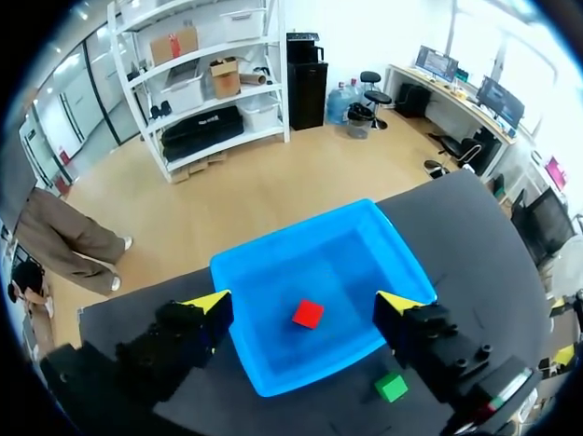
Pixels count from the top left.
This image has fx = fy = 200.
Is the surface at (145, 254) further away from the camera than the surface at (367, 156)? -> no
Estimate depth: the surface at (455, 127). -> about 1691 mm
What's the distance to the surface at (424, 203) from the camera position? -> about 342 mm
